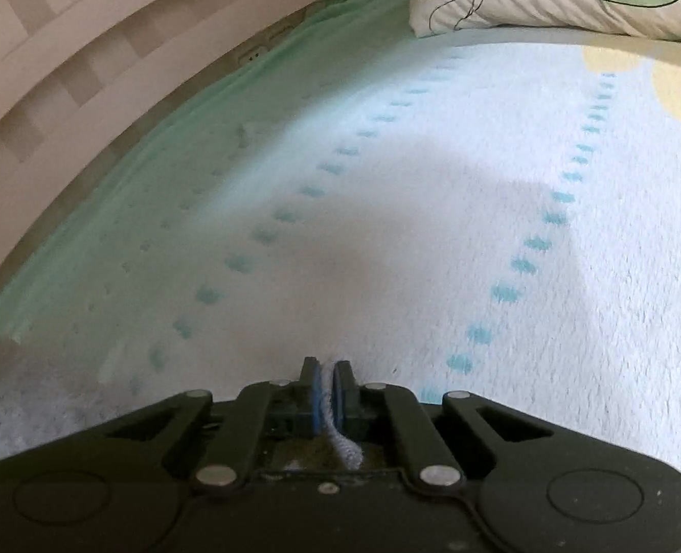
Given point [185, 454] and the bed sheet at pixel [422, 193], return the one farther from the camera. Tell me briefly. The bed sheet at pixel [422, 193] lies farther out.
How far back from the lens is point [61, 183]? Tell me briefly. That's 472 mm.
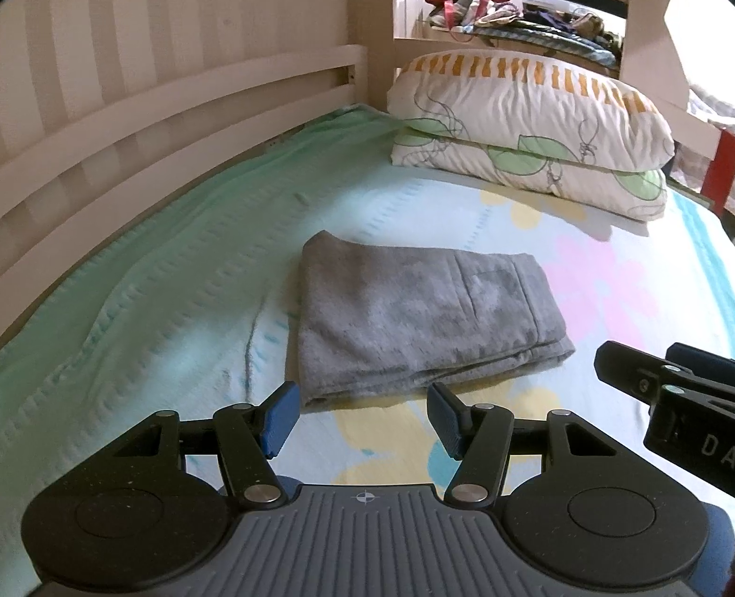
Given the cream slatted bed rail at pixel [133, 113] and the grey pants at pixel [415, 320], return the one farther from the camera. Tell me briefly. The cream slatted bed rail lies farther out.
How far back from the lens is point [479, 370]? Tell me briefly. That's 336 mm.
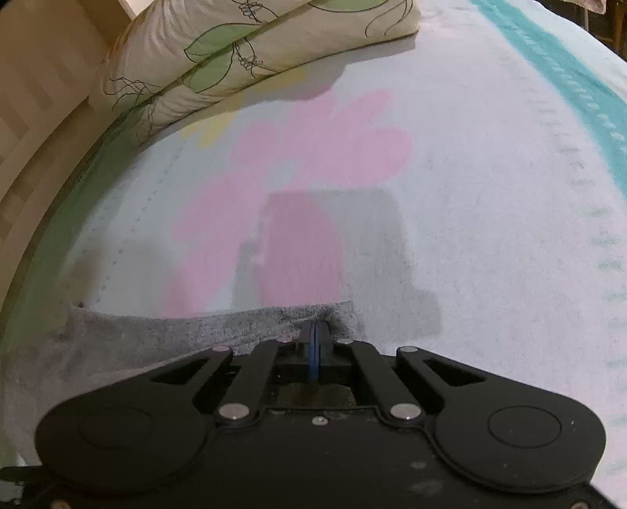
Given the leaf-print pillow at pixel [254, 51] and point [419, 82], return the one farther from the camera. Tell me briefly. The leaf-print pillow at pixel [254, 51] lies farther out.
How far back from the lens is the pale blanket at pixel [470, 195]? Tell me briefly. That's 177 mm.
